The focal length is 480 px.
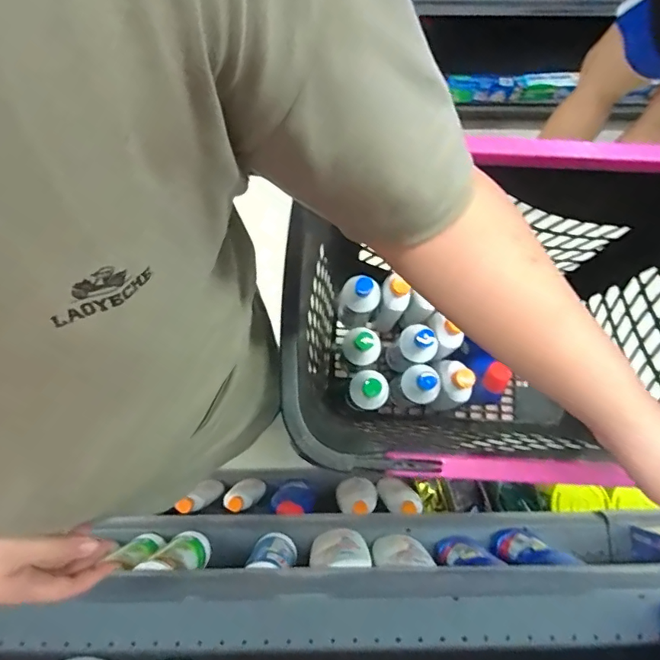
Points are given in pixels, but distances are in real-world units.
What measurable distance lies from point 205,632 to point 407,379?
42.6 cm

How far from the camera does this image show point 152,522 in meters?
0.885

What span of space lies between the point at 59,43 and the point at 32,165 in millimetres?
40

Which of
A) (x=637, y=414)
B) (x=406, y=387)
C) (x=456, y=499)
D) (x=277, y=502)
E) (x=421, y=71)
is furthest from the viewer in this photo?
(x=456, y=499)

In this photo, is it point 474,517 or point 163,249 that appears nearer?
point 163,249

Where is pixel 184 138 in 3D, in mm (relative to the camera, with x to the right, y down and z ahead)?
(-58, -76, 190)

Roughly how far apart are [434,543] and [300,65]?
846 millimetres

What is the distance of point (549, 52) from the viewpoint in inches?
50.29

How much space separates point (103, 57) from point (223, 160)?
0.076 metres

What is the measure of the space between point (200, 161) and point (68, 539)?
371 mm

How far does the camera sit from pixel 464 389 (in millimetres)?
729

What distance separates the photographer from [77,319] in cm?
21.2

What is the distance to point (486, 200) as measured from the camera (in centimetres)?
33.6

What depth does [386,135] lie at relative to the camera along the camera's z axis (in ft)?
0.836

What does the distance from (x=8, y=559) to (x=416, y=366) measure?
0.552 metres

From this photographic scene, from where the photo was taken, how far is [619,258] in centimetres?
74.6

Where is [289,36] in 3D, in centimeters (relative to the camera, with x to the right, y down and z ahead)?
(-1.5, -11.2, 18.2)

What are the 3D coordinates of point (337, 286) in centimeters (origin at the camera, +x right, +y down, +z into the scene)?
(1.3, -8.0, 88.6)

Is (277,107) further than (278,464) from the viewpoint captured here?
No

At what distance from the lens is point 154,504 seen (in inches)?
19.95

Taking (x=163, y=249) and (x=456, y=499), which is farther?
(x=456, y=499)

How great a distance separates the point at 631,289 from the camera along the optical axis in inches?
29.67

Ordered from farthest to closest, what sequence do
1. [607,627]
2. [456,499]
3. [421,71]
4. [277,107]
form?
[456,499] > [607,627] > [421,71] > [277,107]
